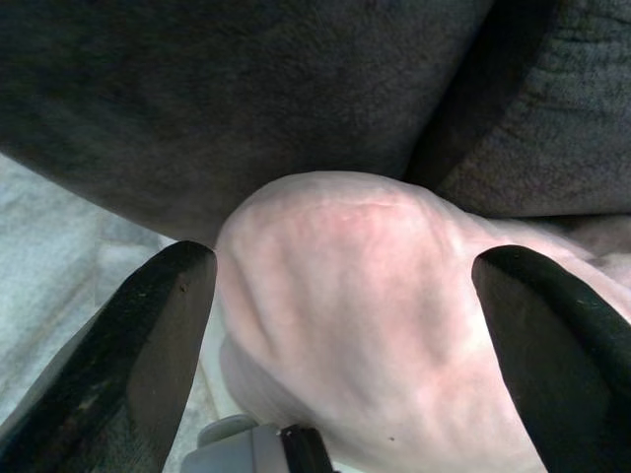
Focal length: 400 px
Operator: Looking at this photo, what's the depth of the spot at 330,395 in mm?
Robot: 151
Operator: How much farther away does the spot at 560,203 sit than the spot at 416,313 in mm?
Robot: 30
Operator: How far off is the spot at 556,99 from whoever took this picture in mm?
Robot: 117
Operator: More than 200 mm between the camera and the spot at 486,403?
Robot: no
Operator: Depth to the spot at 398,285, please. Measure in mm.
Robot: 134
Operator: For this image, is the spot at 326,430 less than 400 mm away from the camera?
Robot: yes
